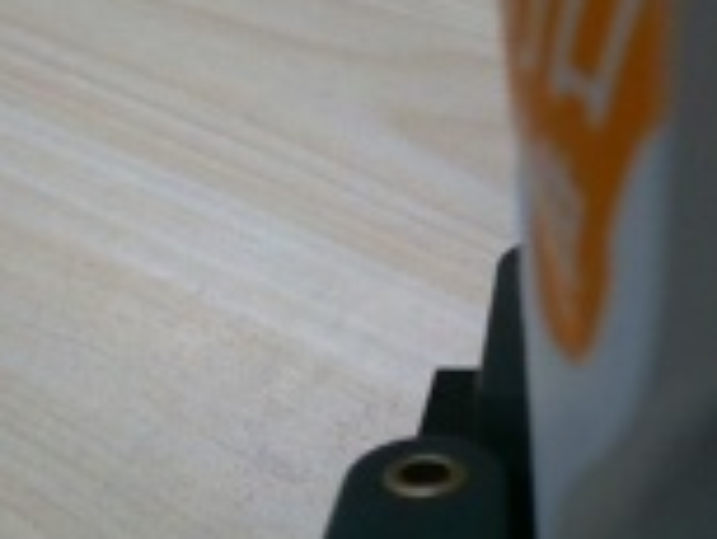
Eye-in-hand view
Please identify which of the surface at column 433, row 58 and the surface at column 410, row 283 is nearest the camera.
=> The surface at column 410, row 283.
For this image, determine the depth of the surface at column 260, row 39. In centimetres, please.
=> Approx. 22 centimetres.
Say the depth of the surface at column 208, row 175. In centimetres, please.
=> Approx. 20 centimetres.
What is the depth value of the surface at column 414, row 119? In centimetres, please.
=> Approx. 20 centimetres.
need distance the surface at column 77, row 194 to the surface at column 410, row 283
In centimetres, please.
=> Approx. 7 centimetres.
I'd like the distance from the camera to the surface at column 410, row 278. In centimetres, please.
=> Approx. 18 centimetres.
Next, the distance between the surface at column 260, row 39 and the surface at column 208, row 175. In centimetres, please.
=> Approx. 4 centimetres.
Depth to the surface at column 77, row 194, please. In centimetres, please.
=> Approx. 20 centimetres.
